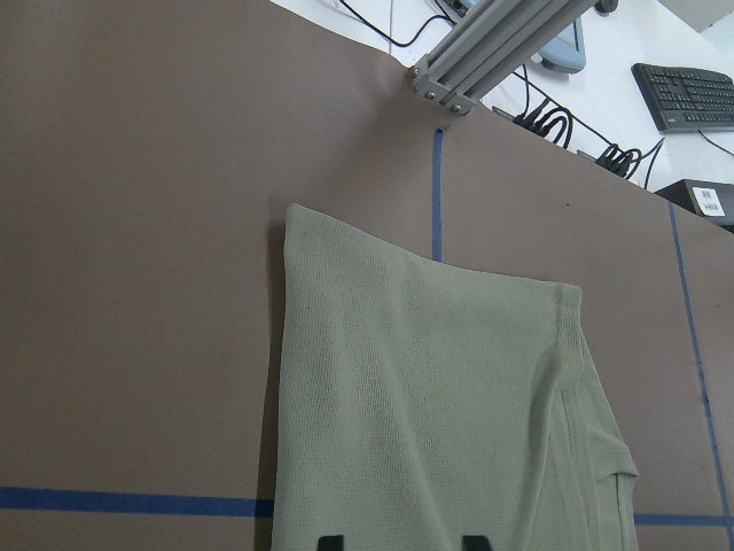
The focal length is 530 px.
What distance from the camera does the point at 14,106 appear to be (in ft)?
1.066

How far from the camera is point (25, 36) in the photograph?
342mm

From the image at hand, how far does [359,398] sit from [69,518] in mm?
189

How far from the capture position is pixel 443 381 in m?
0.431

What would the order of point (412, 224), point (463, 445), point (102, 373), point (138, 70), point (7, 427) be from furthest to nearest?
point (412, 224)
point (463, 445)
point (138, 70)
point (102, 373)
point (7, 427)

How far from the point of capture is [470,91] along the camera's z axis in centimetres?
51.3

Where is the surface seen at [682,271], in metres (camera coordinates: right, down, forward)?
(0.409, -0.009, 0.690)

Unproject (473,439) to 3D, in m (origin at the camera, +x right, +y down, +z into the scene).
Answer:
(0.085, 0.129, 0.428)

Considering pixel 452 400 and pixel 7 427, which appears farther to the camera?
pixel 452 400

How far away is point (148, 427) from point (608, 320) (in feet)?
1.535

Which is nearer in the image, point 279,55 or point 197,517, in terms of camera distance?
point 197,517

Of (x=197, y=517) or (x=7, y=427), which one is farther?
(x=197, y=517)

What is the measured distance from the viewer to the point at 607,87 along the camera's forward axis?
0.958m

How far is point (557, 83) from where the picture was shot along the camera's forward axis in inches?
34.25

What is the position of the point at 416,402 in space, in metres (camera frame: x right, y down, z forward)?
(0.038, 0.095, 0.411)

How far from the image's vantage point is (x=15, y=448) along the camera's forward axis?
274 mm

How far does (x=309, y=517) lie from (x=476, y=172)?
13.95 inches

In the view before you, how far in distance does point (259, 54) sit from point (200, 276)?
202 millimetres

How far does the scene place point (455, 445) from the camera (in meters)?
0.417

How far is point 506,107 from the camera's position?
744 millimetres

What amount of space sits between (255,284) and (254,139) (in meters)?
0.116

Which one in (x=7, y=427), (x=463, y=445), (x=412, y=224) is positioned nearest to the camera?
(x=7, y=427)

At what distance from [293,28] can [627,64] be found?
0.828 metres
